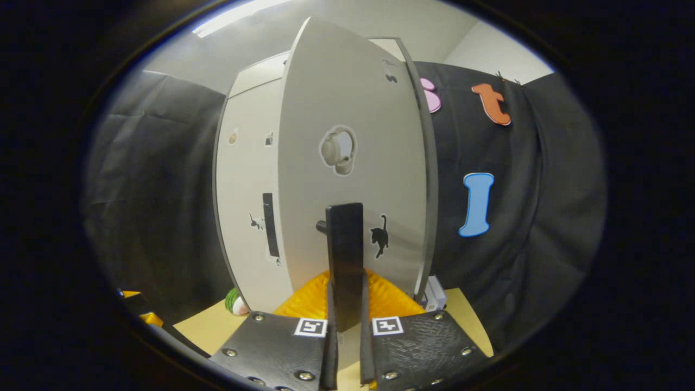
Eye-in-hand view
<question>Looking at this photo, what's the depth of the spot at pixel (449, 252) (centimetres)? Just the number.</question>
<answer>62.0</answer>
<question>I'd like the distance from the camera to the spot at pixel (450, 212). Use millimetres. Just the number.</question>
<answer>596</answer>
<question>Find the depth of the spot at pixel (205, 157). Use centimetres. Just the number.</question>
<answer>50.3</answer>
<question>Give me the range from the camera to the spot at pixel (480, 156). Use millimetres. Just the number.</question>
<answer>531</answer>
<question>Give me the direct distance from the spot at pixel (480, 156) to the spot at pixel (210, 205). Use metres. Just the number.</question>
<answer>1.074</answer>
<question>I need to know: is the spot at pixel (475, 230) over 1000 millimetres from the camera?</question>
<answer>No.</answer>
